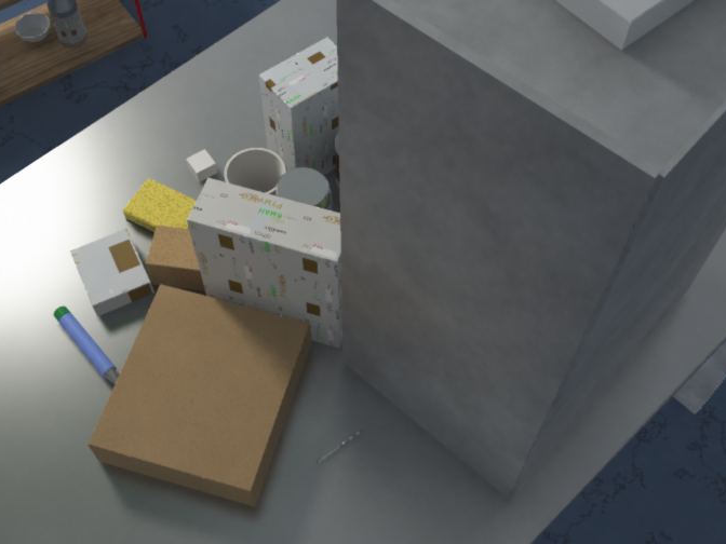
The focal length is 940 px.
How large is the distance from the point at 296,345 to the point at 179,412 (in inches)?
5.84

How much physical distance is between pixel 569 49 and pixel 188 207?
70.2 centimetres

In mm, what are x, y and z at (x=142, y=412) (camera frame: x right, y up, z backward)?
(-240, -153, -1016)

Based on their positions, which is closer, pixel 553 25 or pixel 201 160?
pixel 553 25

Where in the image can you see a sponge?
(158, 207)

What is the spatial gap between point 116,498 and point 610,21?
0.730 metres

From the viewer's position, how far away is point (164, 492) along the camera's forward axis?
3.363 feet

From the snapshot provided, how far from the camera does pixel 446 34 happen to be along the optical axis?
0.589 meters

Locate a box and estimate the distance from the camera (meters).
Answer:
[303,107], 1.109 meters

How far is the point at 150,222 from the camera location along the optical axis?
117.8 cm

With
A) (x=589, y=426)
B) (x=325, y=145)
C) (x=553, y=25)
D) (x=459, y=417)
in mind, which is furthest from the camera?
(x=325, y=145)

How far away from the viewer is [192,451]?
0.994 m

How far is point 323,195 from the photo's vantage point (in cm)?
107.5

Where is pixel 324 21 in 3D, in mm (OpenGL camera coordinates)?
(-57, 372, -1396)

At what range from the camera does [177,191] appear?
123.4cm

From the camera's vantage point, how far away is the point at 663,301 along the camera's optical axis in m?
1.009

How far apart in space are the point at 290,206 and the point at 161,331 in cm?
22.1

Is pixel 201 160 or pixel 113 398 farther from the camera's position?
pixel 201 160

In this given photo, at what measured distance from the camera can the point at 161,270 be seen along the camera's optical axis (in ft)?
3.694
